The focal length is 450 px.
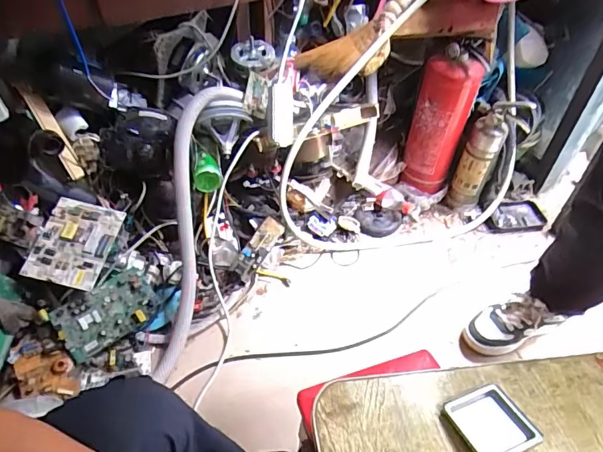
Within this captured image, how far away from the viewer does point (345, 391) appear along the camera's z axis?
48.3cm

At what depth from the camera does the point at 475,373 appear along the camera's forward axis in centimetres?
51.6

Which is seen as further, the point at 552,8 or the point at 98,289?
the point at 552,8

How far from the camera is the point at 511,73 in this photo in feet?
4.251

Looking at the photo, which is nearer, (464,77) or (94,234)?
(94,234)

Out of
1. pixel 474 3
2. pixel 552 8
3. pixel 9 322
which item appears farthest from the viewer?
pixel 552 8

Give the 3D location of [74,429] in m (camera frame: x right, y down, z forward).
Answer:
(-0.194, 0.174, 0.381)

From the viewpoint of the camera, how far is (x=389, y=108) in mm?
1380

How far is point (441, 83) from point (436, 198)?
354mm

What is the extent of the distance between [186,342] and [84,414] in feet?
2.170

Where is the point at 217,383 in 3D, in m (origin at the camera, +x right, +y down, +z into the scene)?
(-0.183, 0.342, 0.978)

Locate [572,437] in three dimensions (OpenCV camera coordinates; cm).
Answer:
(27.5, 21.5, 46.7)

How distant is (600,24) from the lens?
1.165 metres

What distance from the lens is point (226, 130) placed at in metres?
1.123

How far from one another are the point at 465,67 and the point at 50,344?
1.158 m

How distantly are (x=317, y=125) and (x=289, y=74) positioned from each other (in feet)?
0.625

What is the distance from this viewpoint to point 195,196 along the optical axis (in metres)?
1.116

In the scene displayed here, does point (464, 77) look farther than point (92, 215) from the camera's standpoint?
Yes

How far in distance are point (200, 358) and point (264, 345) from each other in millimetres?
147

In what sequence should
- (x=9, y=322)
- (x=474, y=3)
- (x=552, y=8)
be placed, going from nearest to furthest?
(x=9, y=322), (x=474, y=3), (x=552, y=8)

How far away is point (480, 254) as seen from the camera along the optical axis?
1294 mm

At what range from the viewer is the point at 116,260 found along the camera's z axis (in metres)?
1.032

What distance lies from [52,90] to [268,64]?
505 mm
